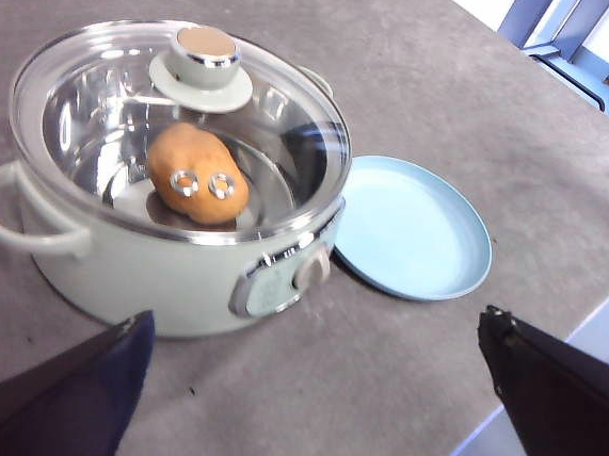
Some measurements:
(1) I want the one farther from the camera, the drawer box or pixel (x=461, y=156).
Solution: I don't see the drawer box anywhere in the frame.
(2) Measure pixel (x=265, y=182) to the potato at (x=196, y=173), straight line.
Solution: Straight line: 10.9 cm.
(3) Give the pixel coordinates of a round pale-green knob.
Solution: (x=206, y=55)
(4) Can you measure pixel (x=141, y=147) to the lid at (x=183, y=130)?
Solution: Somewhere around 5.5 cm.
